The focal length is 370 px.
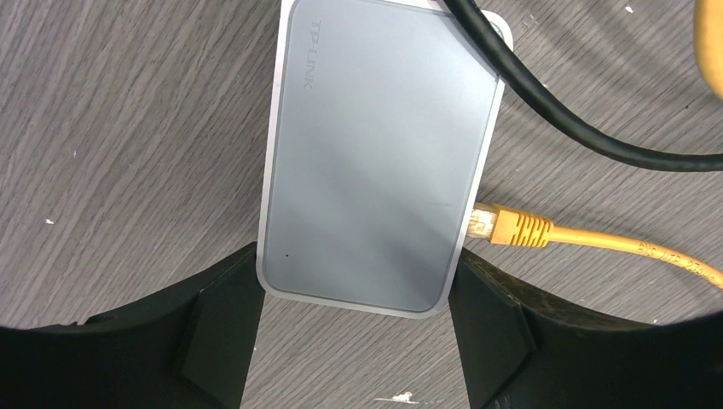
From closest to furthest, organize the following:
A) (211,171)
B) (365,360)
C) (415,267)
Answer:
(415,267) → (211,171) → (365,360)

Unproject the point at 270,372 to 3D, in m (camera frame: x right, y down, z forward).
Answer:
(-0.047, 0.087, 0.191)

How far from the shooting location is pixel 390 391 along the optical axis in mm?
194

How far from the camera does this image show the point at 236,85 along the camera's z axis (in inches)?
5.33

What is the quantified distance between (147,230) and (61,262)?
0.154ft

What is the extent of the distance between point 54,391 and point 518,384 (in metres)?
0.083

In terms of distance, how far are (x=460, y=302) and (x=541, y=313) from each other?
0.160 ft

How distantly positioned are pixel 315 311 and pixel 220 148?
86mm

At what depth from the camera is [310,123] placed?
11.3 centimetres

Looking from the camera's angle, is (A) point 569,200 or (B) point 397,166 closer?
(B) point 397,166

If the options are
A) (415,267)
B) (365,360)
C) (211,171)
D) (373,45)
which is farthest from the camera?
(365,360)

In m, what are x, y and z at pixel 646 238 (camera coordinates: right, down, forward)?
(0.123, 0.014, 0.157)

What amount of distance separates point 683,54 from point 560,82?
42mm

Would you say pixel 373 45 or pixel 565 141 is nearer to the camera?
pixel 373 45

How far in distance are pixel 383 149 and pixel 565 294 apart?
0.390 ft

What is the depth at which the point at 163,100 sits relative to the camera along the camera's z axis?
0.451 feet

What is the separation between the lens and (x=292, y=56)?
10.7 cm

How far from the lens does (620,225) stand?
155 millimetres

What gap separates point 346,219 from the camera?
0.122m

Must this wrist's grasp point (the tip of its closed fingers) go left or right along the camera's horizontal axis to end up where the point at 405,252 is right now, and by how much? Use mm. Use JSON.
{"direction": "right", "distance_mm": 18}

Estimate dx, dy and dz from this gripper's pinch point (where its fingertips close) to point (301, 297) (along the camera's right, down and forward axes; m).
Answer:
(-0.018, 0.015, -0.017)

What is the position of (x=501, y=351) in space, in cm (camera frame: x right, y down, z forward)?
(3.4, 3.6, 8.9)

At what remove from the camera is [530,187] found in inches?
5.88

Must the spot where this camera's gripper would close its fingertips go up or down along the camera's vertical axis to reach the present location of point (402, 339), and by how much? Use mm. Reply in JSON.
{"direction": "down", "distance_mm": 48}

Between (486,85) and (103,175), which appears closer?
(486,85)

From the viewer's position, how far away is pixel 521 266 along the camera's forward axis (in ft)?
0.538

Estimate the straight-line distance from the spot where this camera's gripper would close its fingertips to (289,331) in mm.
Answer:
62
